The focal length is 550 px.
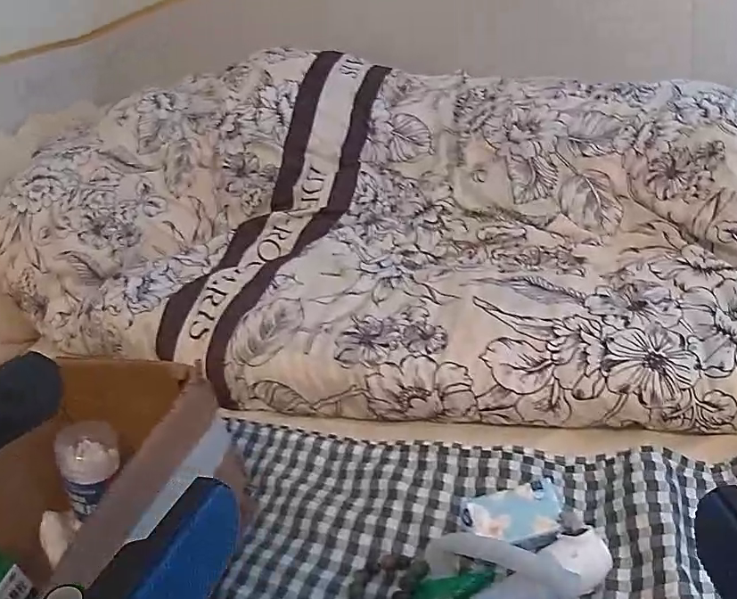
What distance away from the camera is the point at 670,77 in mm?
958

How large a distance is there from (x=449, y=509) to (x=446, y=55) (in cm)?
101.2

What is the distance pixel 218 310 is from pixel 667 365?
0.512m

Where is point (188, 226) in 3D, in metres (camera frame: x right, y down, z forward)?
(-0.297, -0.119, 0.864)

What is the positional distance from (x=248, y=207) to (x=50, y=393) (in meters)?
0.738

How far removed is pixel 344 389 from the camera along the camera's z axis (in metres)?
0.544

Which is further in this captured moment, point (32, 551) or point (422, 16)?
point (422, 16)

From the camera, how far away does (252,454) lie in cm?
53.9

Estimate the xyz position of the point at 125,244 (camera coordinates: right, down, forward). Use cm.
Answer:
(-40.6, -9.2, 84.8)

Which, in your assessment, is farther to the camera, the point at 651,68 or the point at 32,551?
the point at 651,68

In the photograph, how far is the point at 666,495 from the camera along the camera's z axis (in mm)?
348

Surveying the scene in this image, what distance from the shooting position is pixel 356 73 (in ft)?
3.068

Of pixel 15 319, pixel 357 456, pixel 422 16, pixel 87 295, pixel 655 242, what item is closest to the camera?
pixel 357 456

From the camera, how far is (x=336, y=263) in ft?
2.344

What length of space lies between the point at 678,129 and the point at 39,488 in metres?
0.858

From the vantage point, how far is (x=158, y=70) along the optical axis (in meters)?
1.458

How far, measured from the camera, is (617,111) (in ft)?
2.295

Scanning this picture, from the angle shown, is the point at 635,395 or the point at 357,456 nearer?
the point at 635,395

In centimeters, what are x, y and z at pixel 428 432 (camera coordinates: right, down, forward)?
(5.6, 12.9, 52.1)

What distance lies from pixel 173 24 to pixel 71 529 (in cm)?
139.5

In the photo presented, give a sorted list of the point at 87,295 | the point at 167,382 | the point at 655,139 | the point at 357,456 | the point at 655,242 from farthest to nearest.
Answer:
the point at 87,295 → the point at 655,139 → the point at 655,242 → the point at 357,456 → the point at 167,382

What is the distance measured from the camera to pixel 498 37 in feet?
3.517

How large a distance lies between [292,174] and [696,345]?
62.6 cm
